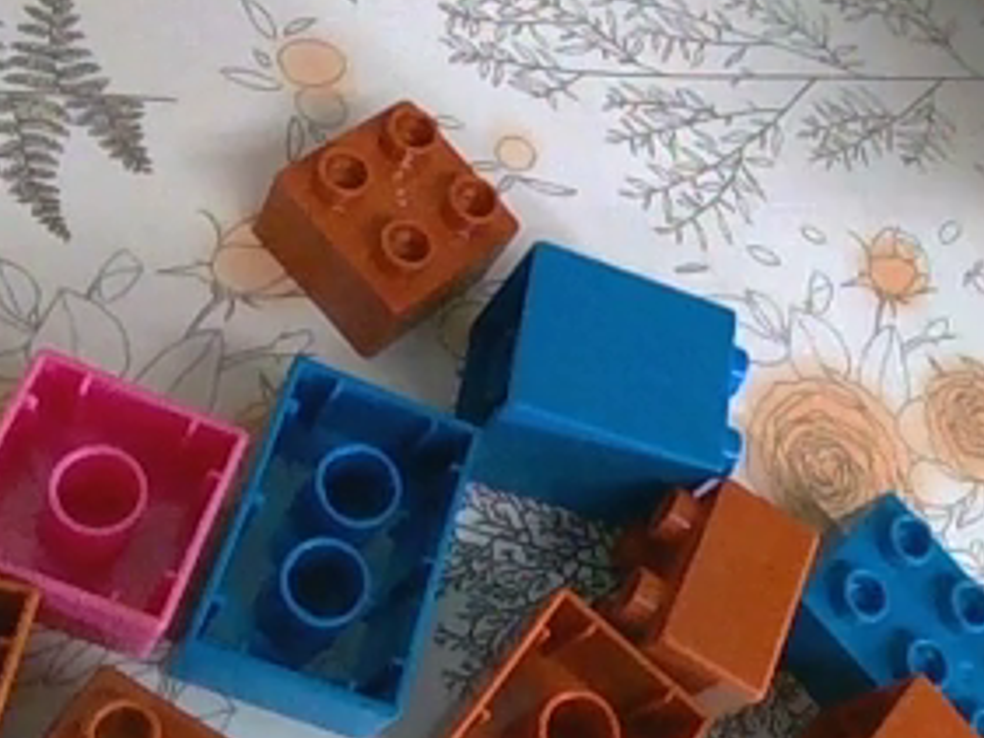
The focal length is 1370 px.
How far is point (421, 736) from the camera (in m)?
0.214
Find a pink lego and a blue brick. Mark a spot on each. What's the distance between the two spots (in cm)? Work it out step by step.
Pink lego: pixel (96, 487), depth ≈ 19.3 cm
Blue brick: pixel (313, 624), depth ≈ 19.4 cm
Offset across the image ≈ 3.6 cm
Depth offset = 19.4 - 19.3 = 0.1 cm
Total distance = √(offset across the image² + depth offset²) = √(3.6² + 0.1²) = 3.6 cm
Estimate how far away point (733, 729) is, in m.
0.239
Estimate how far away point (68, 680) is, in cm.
19.6
